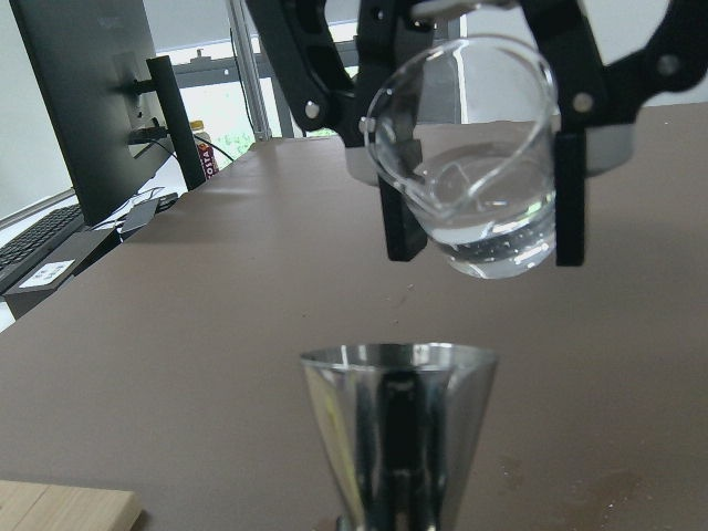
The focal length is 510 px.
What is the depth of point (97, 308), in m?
0.588
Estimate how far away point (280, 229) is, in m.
0.726
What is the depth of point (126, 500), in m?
0.315
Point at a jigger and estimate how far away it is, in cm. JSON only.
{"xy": [399, 408], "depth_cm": 10.2}
